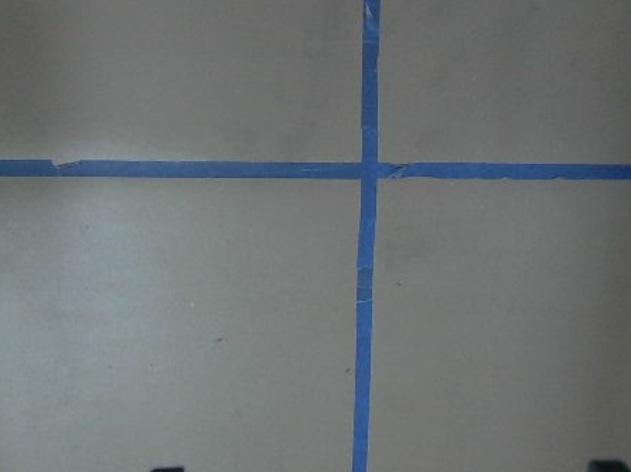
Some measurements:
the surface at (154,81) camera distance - 39.0 cm.
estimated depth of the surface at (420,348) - 43.3 cm.
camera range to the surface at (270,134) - 40.0 cm.
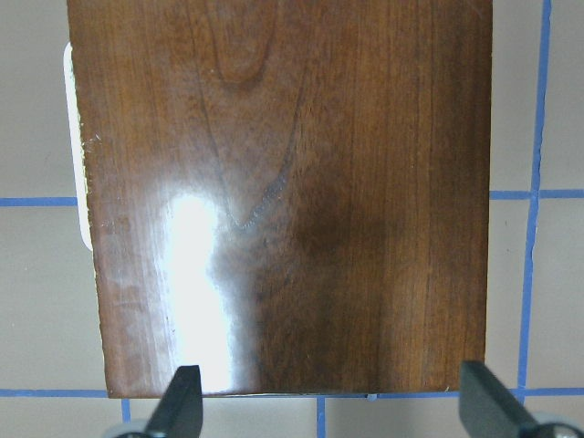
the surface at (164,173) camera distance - 27.0 cm.
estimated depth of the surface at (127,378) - 28.9 cm.
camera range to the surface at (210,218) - 27.3 cm.
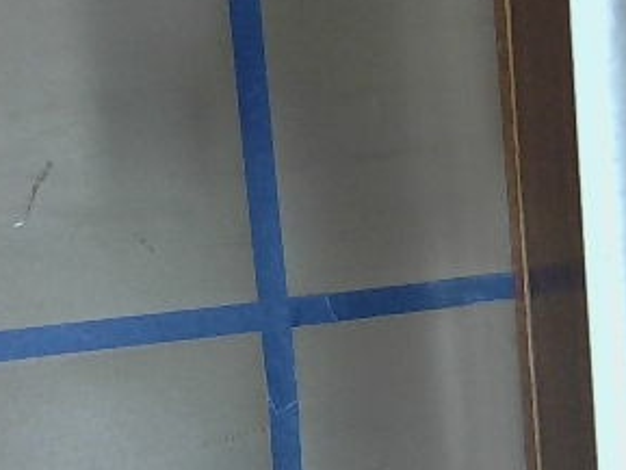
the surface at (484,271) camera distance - 34.4 cm.
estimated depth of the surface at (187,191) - 32.3 cm.
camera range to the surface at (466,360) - 34.9 cm.
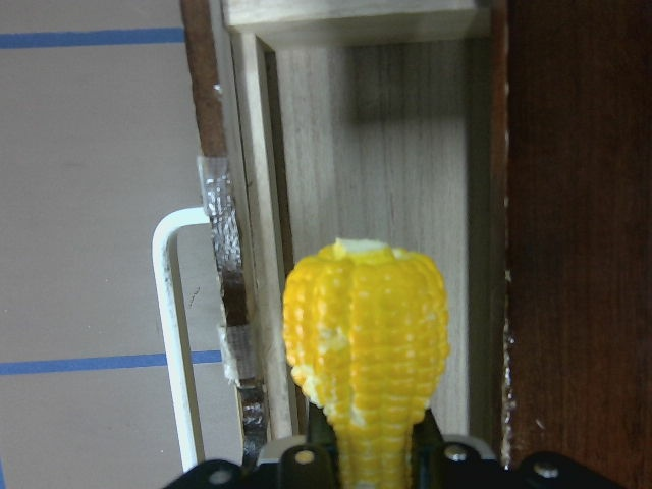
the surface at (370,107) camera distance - 22.3 cm.
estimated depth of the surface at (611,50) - 14.2 cm.
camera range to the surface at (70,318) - 36.2 cm.
